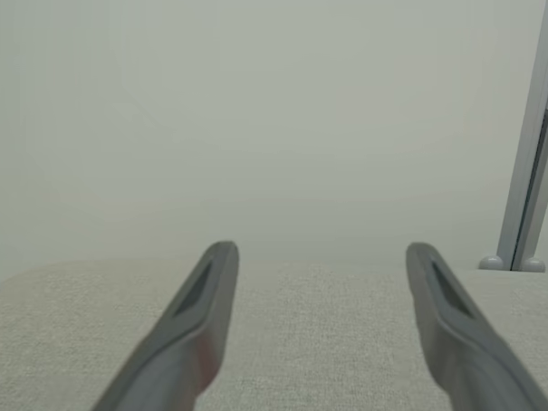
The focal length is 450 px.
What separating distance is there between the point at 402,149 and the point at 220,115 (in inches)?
11.59

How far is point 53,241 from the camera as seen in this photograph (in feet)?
2.895

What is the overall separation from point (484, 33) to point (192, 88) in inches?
17.45

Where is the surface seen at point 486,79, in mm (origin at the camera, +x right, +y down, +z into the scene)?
(315, -189, 635)

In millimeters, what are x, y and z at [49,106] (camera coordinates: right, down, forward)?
(-361, -160, 780)

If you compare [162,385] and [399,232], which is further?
[399,232]

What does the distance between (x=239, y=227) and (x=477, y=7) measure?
51.0 centimetres

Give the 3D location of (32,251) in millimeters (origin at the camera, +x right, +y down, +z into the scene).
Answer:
(-454, 88, 900)

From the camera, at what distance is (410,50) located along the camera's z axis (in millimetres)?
642

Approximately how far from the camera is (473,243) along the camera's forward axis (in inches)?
28.82

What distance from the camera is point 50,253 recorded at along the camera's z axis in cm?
89.0

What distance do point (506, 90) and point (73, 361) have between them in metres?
0.642

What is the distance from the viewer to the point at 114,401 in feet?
0.222

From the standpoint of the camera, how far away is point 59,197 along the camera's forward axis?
844 mm

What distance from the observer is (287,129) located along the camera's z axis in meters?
0.720

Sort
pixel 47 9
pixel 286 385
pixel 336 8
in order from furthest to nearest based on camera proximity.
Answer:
pixel 47 9, pixel 336 8, pixel 286 385

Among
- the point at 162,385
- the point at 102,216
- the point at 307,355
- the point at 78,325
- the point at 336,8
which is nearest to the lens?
the point at 162,385

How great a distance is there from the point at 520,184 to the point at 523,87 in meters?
0.155

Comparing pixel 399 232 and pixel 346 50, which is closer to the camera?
pixel 346 50

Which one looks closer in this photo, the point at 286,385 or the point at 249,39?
the point at 286,385

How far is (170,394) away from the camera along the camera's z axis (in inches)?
2.78

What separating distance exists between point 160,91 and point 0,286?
36.8 centimetres

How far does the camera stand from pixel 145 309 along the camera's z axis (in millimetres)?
405
